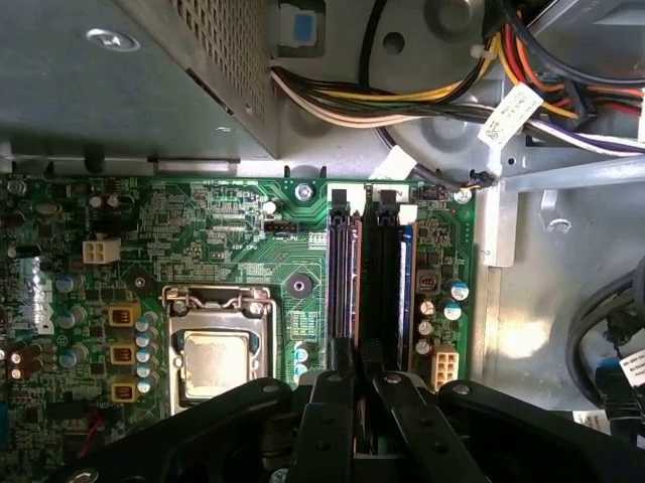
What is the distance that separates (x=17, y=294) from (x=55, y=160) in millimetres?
66

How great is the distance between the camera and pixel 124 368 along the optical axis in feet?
0.621

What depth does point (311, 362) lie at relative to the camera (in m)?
0.188

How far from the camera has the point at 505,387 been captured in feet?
0.680

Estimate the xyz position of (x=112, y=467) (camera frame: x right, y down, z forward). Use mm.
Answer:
(-40, 42, 75)

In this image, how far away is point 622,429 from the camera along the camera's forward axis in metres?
0.171

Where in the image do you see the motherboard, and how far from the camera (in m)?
(233, 243), 0.184 m

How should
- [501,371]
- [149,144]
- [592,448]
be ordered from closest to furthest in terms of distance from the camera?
[592,448] < [149,144] < [501,371]

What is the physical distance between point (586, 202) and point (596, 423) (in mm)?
104

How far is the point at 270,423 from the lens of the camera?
10.4 centimetres

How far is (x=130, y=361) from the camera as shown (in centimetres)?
18.3

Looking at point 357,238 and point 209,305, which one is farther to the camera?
point 209,305

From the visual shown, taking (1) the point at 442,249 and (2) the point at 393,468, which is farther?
(1) the point at 442,249

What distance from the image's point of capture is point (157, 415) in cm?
19.1

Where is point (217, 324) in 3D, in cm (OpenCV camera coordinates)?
(-4.9, 3.6, 18.4)

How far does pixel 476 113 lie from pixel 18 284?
0.739ft

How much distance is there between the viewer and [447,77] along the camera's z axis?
0.185 m

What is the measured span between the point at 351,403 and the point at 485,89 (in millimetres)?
151

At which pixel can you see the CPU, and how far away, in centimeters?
(214, 363), 18.5 centimeters
